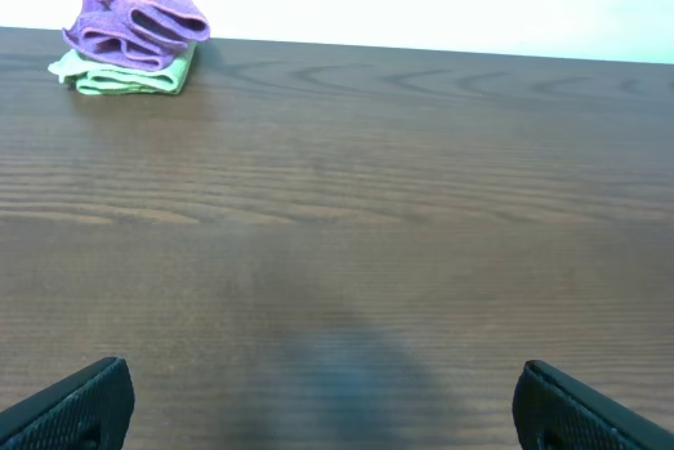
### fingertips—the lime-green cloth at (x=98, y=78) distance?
Roughly 433 mm.

